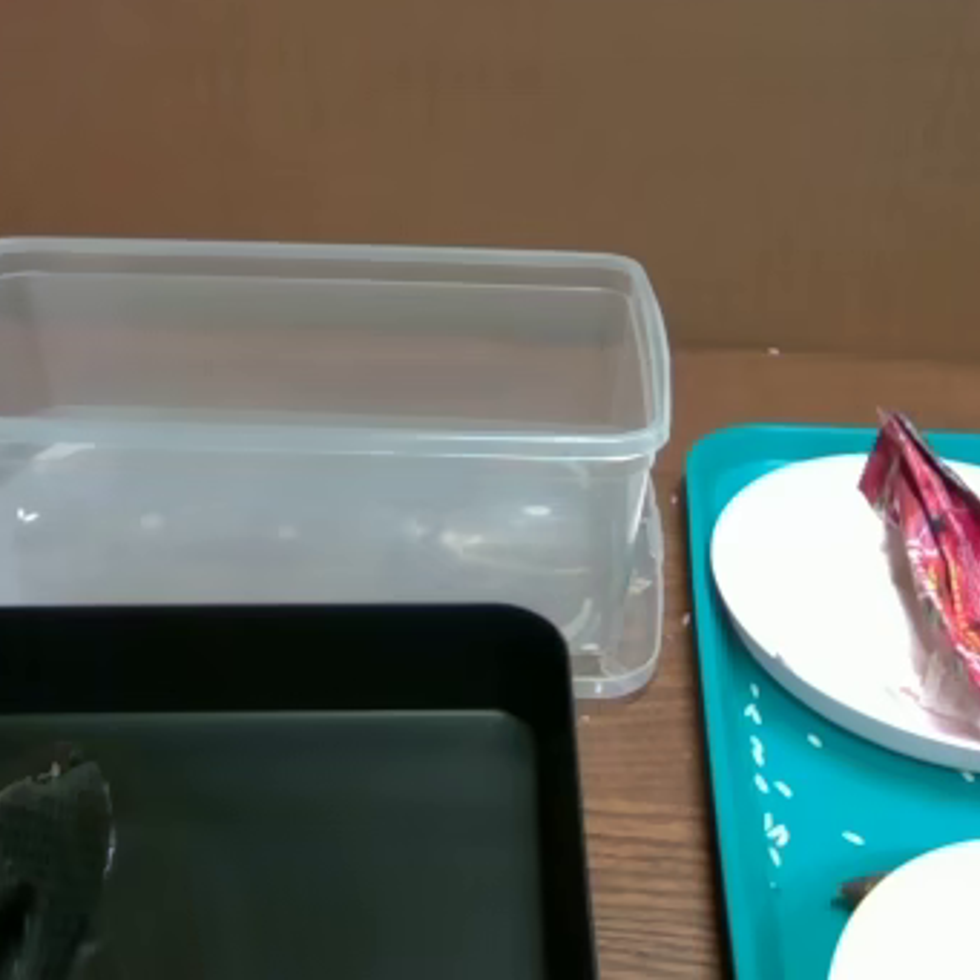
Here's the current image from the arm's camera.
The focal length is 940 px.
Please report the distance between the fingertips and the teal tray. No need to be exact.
226 mm

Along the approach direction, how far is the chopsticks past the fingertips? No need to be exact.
No chopsticks in view, so I can't say.

